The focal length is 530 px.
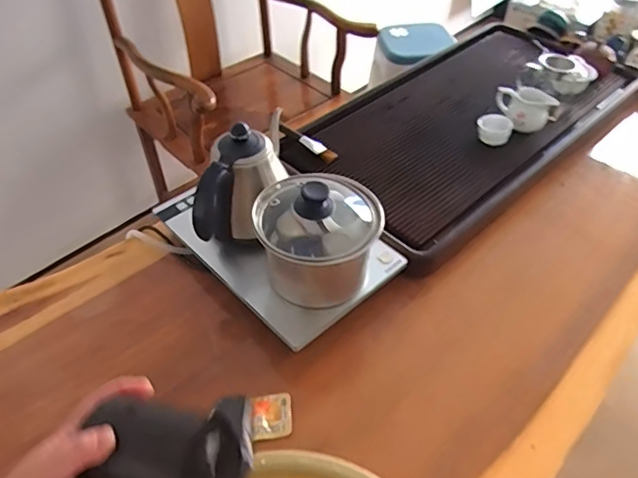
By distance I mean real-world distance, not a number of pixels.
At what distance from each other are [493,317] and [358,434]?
28.3 centimetres

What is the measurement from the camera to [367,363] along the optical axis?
728 mm

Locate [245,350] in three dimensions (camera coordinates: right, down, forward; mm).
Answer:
(-107, 162, 767)

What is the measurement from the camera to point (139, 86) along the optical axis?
1.732 meters

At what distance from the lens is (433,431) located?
2.190ft

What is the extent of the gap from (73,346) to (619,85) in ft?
4.079

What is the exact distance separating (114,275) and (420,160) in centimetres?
59.8

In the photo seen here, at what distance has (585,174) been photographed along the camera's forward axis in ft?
3.506

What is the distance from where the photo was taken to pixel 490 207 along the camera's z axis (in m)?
0.895

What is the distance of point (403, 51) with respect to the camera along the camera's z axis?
2201 mm

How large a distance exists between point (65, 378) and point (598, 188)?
1.002 meters

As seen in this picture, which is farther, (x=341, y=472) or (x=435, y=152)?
(x=435, y=152)

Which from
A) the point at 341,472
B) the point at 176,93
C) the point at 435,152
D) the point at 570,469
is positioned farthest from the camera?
the point at 176,93

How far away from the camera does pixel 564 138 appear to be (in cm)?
106.9

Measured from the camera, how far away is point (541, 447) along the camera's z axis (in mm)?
648

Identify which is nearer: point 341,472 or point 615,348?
point 341,472

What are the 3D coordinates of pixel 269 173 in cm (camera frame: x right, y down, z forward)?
(-7.2, -9.5, 76.2)

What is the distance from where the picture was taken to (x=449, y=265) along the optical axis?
2.841ft

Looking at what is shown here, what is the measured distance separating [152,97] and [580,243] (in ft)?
4.787

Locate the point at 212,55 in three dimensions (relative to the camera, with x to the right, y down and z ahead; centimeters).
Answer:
(-39.1, -67.5, 193.2)

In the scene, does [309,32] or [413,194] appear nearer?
[413,194]

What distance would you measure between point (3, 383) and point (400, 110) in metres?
0.876

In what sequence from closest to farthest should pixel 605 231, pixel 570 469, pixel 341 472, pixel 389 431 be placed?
pixel 341 472 → pixel 389 431 → pixel 605 231 → pixel 570 469
